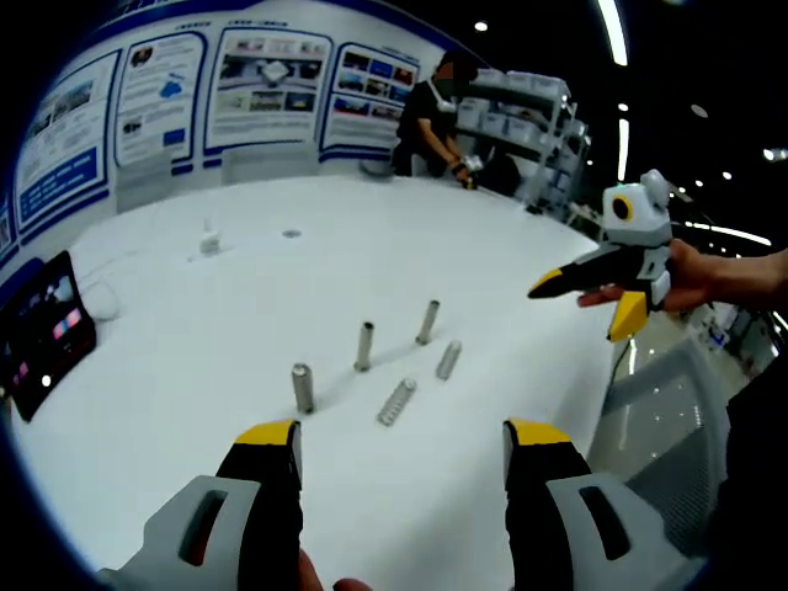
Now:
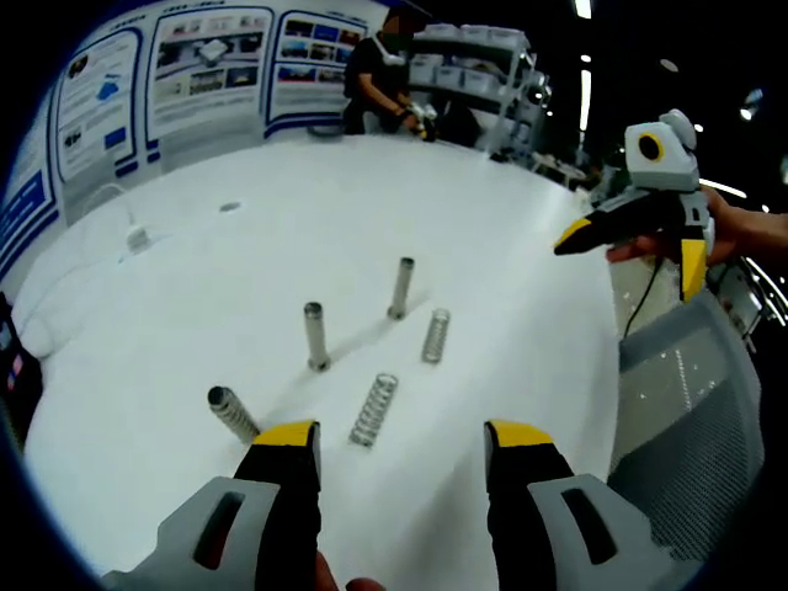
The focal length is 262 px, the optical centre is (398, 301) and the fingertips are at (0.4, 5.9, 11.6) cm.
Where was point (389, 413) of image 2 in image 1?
[405, 409]
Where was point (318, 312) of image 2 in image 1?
[369, 329]
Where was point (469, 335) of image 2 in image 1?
[476, 362]
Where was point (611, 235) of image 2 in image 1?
[582, 284]
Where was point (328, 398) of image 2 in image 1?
[363, 392]
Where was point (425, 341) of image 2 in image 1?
[440, 363]
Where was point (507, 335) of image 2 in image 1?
[505, 366]
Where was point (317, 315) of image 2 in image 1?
[368, 331]
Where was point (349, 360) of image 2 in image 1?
[382, 367]
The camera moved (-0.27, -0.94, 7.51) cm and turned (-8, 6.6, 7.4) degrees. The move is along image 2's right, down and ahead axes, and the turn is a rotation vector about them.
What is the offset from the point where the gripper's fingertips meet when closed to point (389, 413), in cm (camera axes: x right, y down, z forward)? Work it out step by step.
Same point in image 1: (405, 409)
Lens distortion: small
With the camera's turn undone = (405, 409) rotated by (8, -6.6, -7.4) degrees = (386, 369)
Shift in y = 369 - 413 = -44 px
Pixels from centre = 369 - 301 = 68 px
Depth = (focal length × move down - pixels from centre × move ahead) / shift = (262 × (-0.94) - 68 × 7.51) / (-44) = (-246.28 - 510.68) / (-44) = -756.96 / (-44) = 17.2 cm
Right of the camera ≈ -0.6 cm
Down from the camera ≈ 7.9 cm
From the fingertips = (right, down, depth) - fingertips = (-0.6, 7.9, 17.2) - (0.4, 5.9, 11.6) = (-1.0, 2.0, 5.6) cm
Between the fingers? no
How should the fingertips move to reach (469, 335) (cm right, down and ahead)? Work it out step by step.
Same point in image 1: (476, 362)
Lens distortion: too large to triangulate
Depth by eye ≈ 23.0 cm
Right of the camera ≈ 6.5 cm
Down from the camera ≈ 3.1 cm
From the fingertips = (right, down, depth) - fingertips = (6.5, 3.1, 23.0) - (0.4, 5.9, 11.6) = (6.1, -2.8, 11.4) cm
Between the fingers? no
